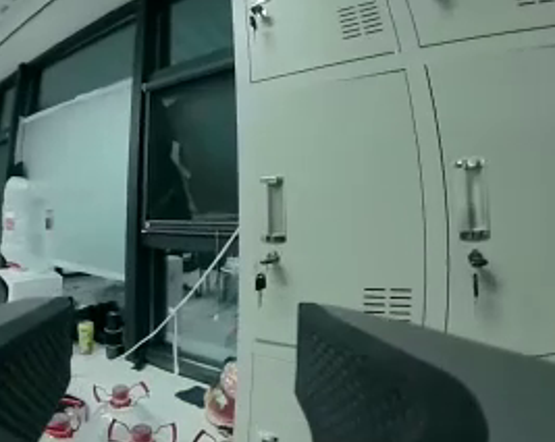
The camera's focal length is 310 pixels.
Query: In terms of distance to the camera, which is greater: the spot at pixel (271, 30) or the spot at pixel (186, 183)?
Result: spot at pixel (186, 183)
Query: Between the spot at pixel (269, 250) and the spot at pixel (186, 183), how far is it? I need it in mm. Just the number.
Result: 1249
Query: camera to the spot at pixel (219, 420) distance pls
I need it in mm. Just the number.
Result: 1076
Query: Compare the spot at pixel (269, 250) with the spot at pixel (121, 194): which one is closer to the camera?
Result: spot at pixel (269, 250)
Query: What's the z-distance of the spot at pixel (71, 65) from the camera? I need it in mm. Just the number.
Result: 1935
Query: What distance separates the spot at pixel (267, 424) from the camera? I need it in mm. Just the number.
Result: 536
